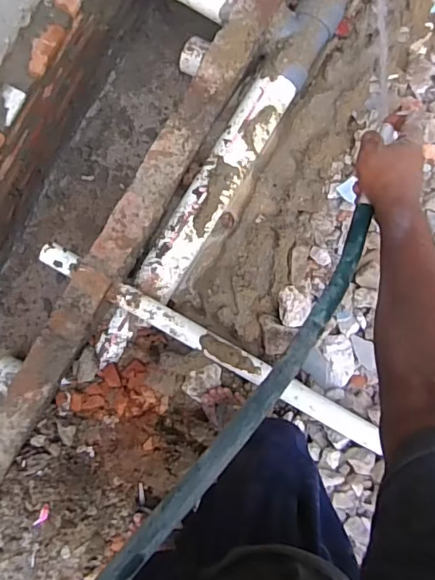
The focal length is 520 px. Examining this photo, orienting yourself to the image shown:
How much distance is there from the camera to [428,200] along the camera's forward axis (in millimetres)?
1239

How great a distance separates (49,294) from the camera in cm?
179.2

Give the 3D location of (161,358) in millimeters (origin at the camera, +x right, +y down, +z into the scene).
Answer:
(-150, 183, 1386)

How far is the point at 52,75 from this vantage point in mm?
1409

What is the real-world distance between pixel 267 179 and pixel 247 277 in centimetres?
27.2

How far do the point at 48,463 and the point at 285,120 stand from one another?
3.716 ft

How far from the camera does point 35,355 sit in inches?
52.11

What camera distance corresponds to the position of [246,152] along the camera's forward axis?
1.389 meters

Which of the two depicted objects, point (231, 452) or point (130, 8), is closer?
point (231, 452)

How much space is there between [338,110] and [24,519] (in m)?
1.365

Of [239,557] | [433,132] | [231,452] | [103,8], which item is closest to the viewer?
[231,452]

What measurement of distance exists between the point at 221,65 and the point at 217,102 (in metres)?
0.092

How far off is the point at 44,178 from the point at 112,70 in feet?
1.429

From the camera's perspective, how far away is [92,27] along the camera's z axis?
1.474 meters

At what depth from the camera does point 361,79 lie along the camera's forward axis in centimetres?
133.0

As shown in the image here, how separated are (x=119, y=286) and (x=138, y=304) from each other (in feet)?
0.220

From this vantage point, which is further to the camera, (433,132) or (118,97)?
(118,97)

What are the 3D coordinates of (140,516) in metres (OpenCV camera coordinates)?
(-0.195, 0.568, 1.308)

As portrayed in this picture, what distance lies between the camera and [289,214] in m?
1.367

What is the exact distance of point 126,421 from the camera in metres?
1.367

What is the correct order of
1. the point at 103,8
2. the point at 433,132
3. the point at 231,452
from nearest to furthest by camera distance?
the point at 231,452 → the point at 433,132 → the point at 103,8

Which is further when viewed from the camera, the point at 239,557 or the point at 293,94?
the point at 293,94

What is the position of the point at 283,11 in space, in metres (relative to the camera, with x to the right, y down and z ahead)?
(0.175, -0.733, 1.349)
